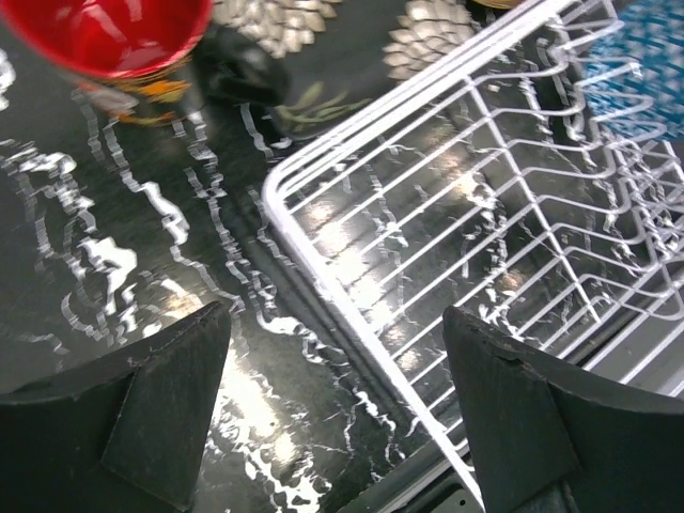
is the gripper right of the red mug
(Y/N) Y.
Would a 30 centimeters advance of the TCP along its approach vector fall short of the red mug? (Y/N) N.
